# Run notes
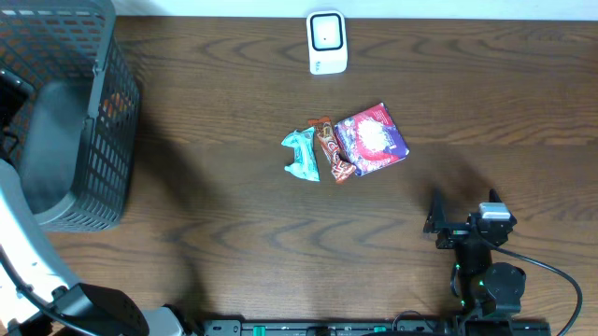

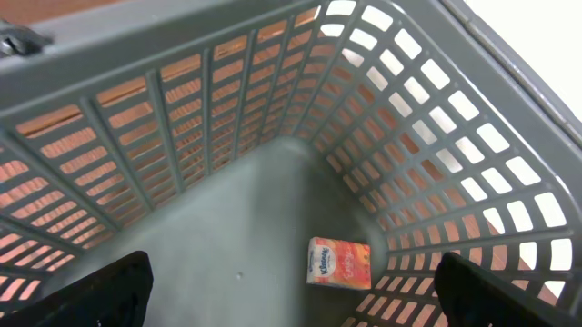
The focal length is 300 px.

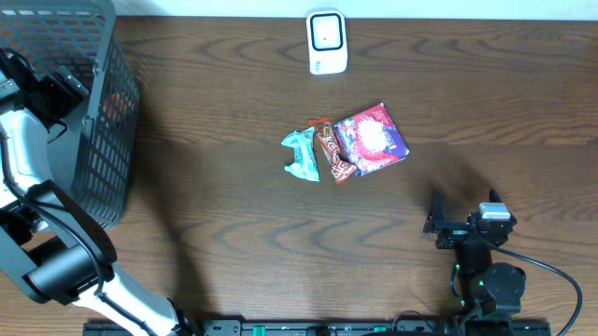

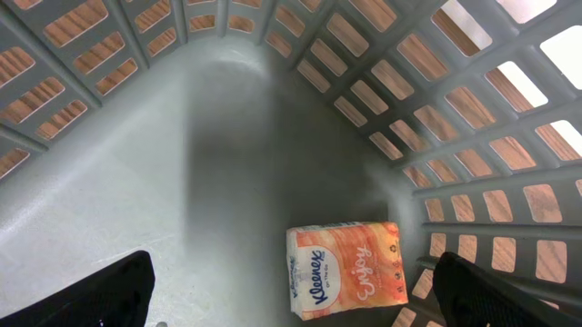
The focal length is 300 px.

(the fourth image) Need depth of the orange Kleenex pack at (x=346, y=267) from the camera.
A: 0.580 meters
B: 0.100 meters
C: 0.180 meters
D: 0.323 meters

C

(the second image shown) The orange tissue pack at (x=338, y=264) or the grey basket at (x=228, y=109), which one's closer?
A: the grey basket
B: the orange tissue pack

A

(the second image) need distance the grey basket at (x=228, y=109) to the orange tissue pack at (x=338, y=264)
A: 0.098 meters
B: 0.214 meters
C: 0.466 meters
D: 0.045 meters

B

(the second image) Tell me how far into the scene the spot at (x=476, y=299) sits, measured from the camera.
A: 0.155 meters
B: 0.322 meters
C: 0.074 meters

C

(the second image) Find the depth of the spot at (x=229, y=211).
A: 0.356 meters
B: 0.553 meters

A

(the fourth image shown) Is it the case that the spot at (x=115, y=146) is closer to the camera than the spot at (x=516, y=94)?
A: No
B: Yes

A

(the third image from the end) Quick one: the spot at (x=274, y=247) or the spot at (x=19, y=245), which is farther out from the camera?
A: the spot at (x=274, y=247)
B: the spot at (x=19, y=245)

A

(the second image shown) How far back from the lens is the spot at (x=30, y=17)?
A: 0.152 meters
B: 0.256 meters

B

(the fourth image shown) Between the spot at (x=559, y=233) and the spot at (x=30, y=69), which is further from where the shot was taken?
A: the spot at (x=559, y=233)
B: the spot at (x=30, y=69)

A

